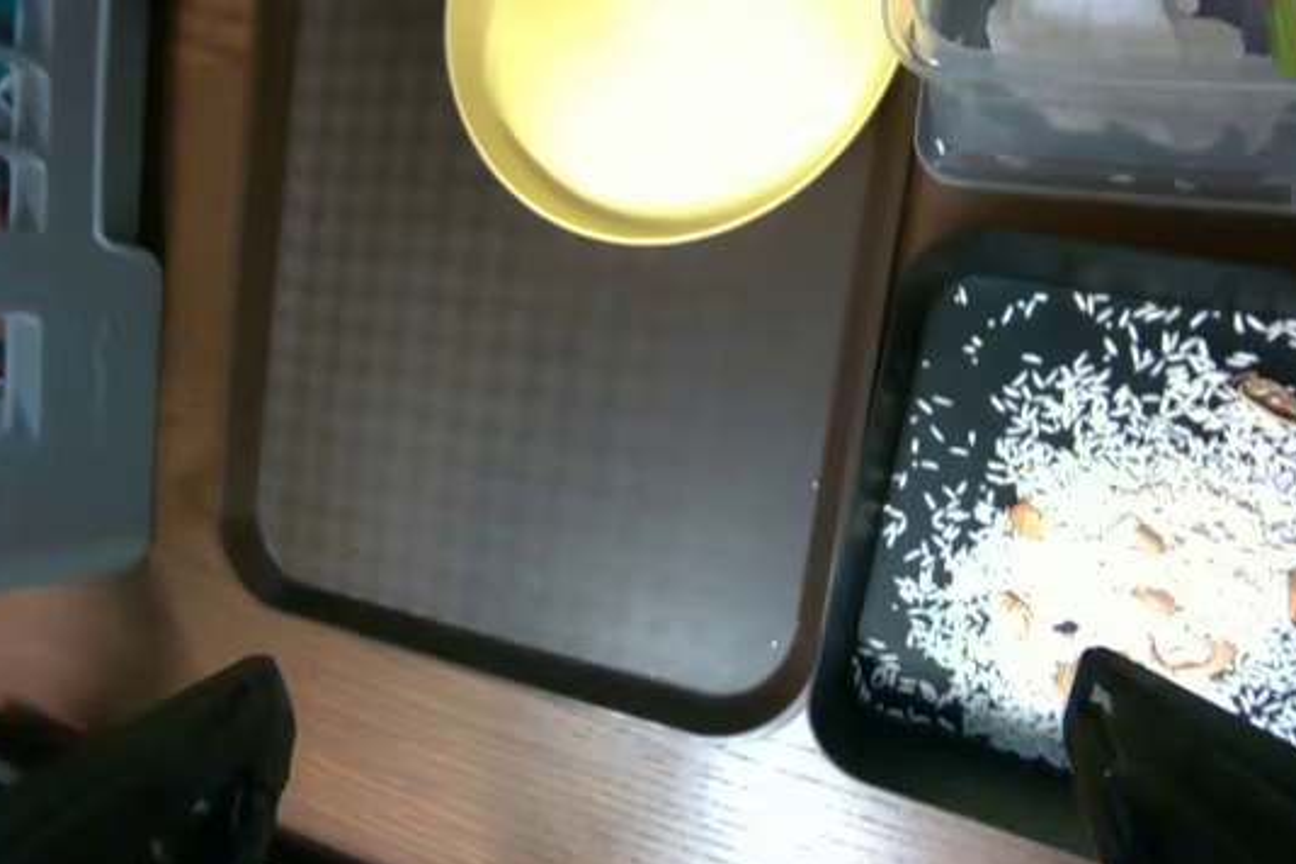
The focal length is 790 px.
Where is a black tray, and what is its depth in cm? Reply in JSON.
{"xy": [942, 768], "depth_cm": 28.3}
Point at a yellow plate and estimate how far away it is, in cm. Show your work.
Location: (661, 110)
Endpoints: (464, 122), (865, 122)
Size in pixels = 865 - 464 = 401 px
Real size ≈ 15.8 cm
Depth = focal length * real size / size in pixels = 790 * 15.8 / 401 = 31.1 cm
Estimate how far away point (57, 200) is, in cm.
35.6
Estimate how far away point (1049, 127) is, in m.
0.25
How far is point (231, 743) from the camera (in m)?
0.08
